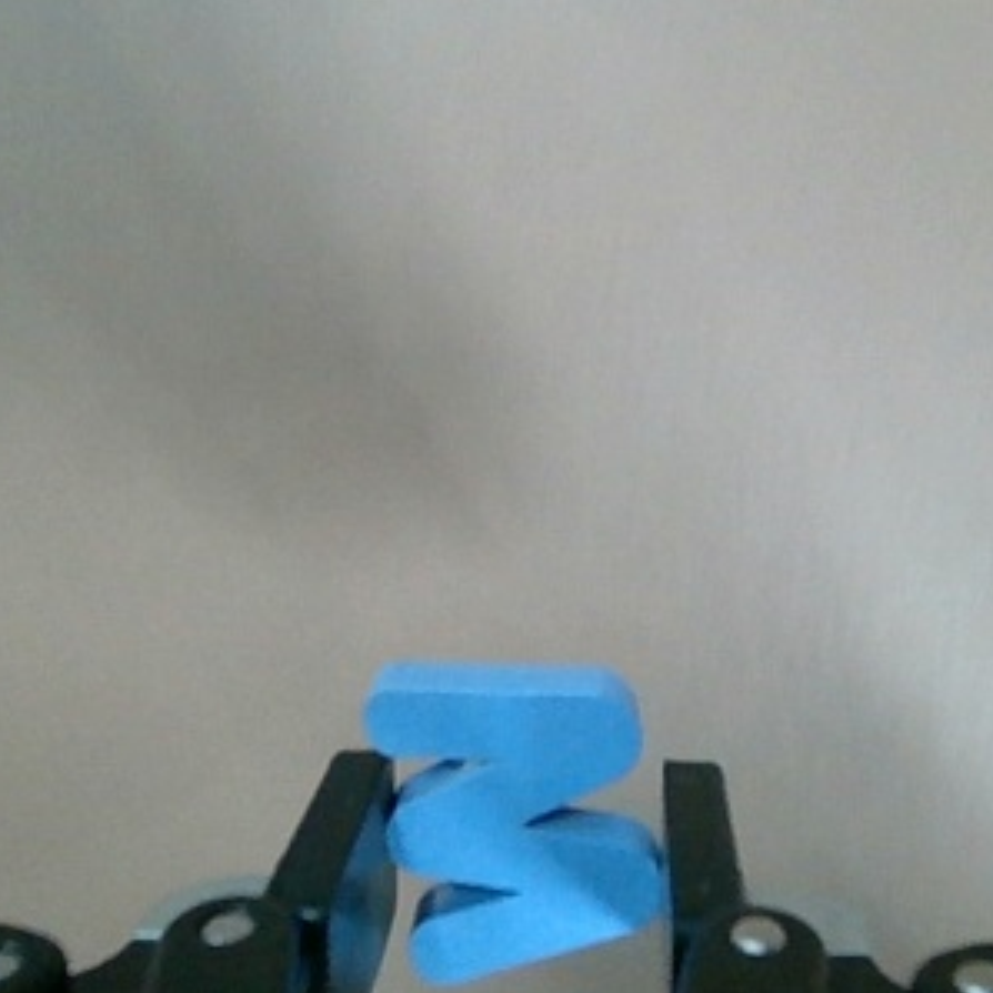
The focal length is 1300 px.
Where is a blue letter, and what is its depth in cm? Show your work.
Pixel: (501, 821)
Edge pixels: (490, 663), (549, 957)
Apparent span = sqrt((549 - 490)**2 + (957 - 663)**2) = 300 px
True span ~ 3.5 cm
Depth = focal length * true span / apparent span = 1300 * 3.5 / 300 = 15.2 cm
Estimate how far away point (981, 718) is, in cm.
26.5
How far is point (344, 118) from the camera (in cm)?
24.6
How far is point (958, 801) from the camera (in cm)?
26.6
